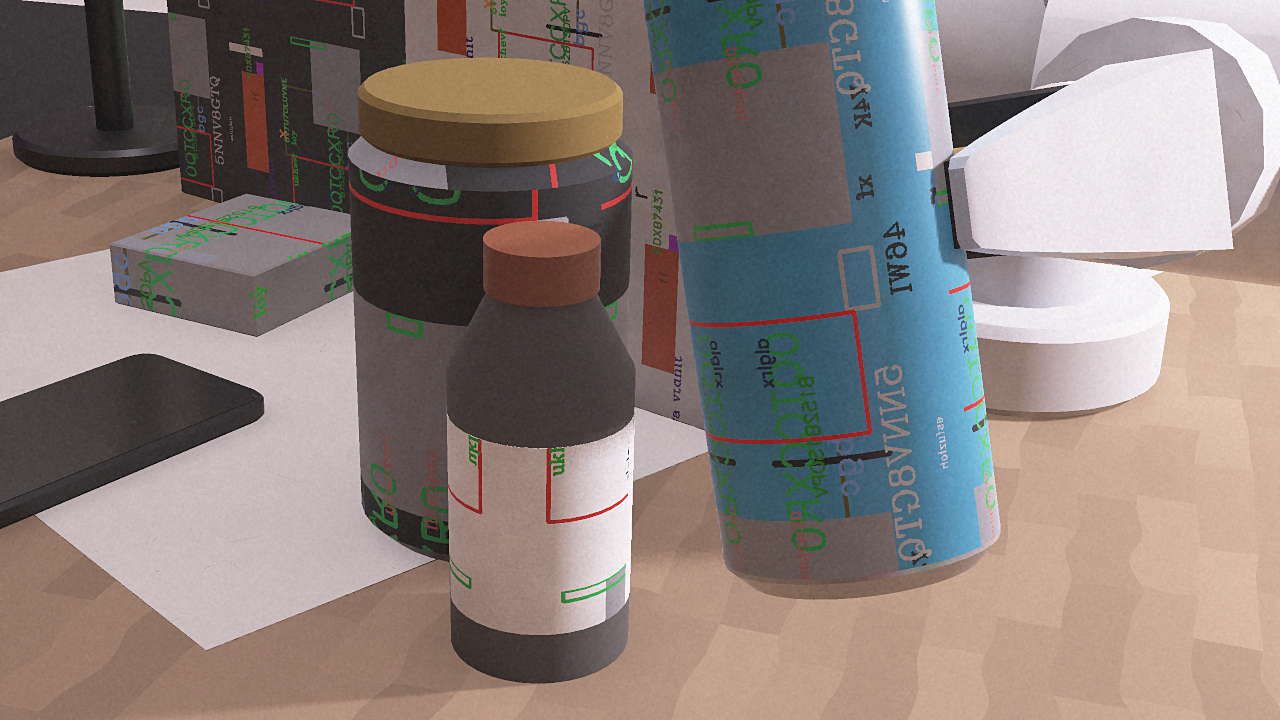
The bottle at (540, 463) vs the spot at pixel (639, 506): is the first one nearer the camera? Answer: yes
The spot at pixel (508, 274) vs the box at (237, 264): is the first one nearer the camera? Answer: yes
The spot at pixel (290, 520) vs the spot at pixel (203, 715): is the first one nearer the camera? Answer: no
